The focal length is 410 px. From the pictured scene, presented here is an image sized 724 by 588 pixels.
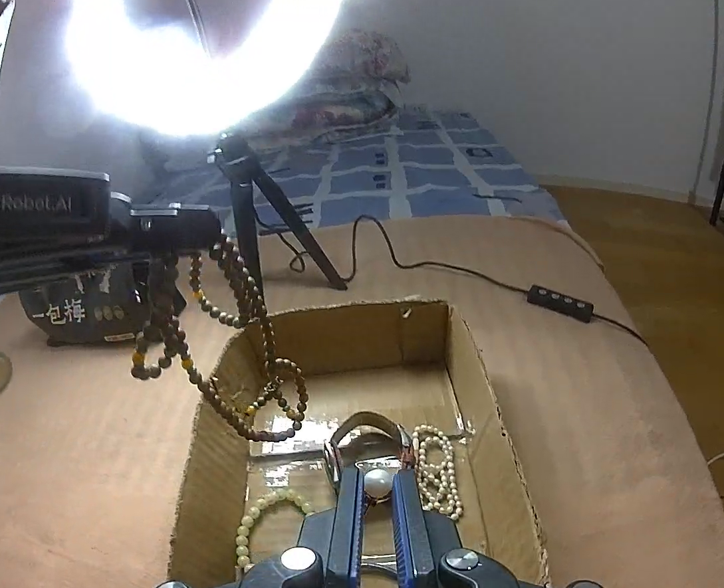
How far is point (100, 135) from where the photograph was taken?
856 millimetres

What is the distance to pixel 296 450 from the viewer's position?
10.37 inches

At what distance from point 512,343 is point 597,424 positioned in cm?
10.6

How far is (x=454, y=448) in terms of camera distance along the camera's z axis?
25.2cm

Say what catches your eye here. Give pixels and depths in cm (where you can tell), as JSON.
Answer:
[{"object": "ring light", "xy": [208, 24]}, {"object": "pale bead bracelet", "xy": [261, 515]}, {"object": "small white pearl", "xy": [377, 484], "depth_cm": 11.2}, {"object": "watch-like band", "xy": [367, 436]}, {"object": "white bead strand", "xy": [437, 469]}, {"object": "open cardboard box", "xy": [494, 389]}]

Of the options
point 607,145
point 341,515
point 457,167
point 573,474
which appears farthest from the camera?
point 607,145

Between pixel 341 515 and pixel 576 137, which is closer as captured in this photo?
pixel 341 515

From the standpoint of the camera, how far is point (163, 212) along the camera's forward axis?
0.14 metres

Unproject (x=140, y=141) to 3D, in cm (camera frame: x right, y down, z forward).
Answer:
(-64.2, -48.1, 102.7)

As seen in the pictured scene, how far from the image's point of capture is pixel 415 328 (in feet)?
1.00

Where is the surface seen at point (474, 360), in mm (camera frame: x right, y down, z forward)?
(71, 41, 249)

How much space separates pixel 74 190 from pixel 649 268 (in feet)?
4.33

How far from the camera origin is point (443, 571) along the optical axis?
6.5cm

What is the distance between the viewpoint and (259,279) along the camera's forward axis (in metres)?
0.37

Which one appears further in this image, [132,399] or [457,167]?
[457,167]

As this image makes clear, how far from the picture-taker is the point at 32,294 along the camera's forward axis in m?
0.40

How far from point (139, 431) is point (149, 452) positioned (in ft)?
0.10

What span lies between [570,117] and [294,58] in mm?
1523
